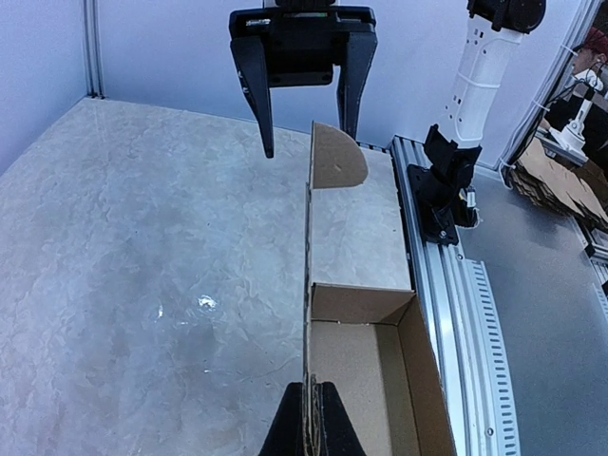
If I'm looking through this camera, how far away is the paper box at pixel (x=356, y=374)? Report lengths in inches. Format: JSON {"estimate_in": 10.7}
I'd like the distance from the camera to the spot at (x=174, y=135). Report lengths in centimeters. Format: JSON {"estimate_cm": 57.2}
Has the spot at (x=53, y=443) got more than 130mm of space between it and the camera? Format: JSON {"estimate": true}
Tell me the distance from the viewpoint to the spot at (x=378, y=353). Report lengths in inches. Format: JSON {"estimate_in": 11.4}
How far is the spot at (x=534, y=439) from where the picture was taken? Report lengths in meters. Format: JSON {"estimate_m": 0.307}
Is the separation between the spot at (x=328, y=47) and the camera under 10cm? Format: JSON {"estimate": false}
